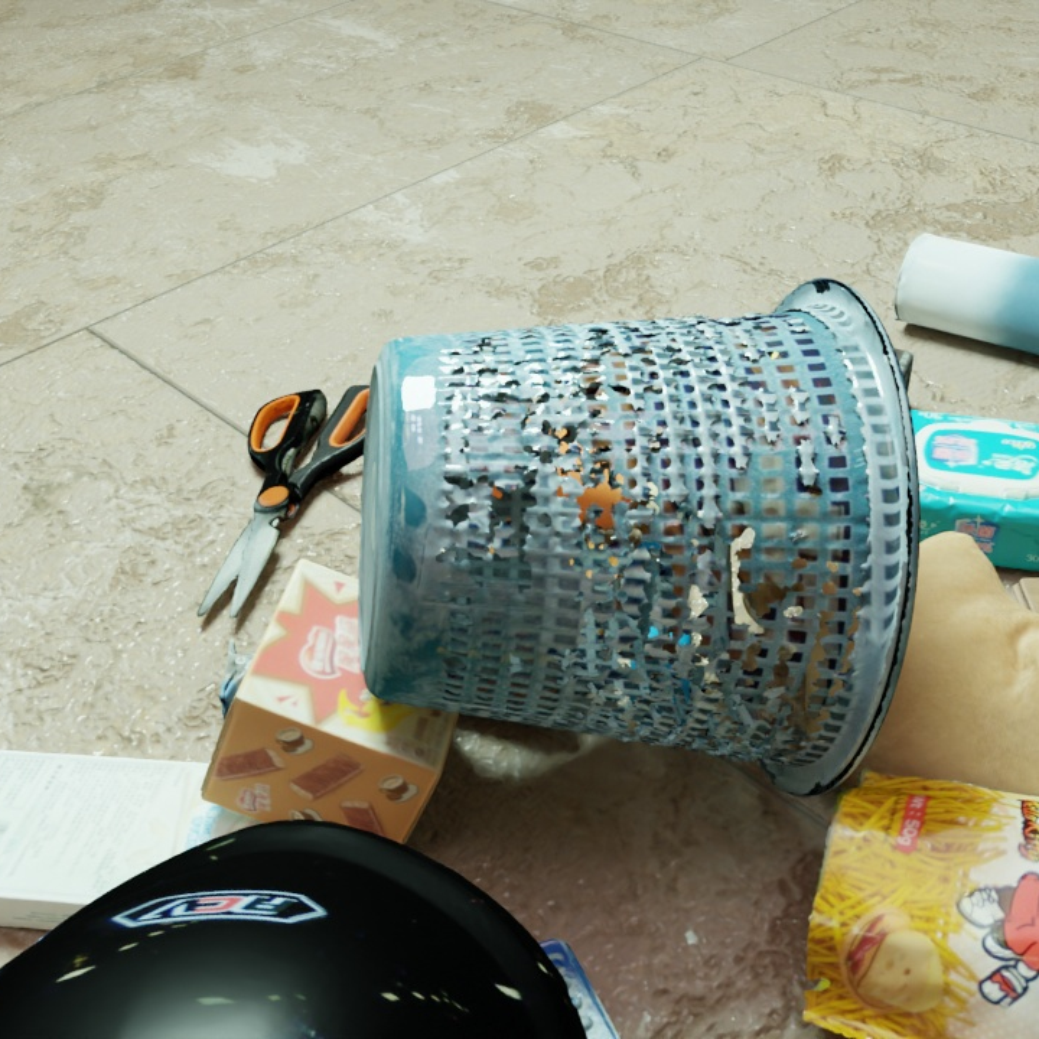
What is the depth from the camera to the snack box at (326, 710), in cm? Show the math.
Edge pixels: (353, 577), (254, 820)
Real size parallel to the image plane ~ 12.1 cm
Size in pixels = sqrt((353 - 254)**2 + (820 - 577)**2) = 262 px
Focal length ~ 1320 px
Distance = focal length * real size / size in pixels = 1320 * 12.1 / 262 = 61.0 cm
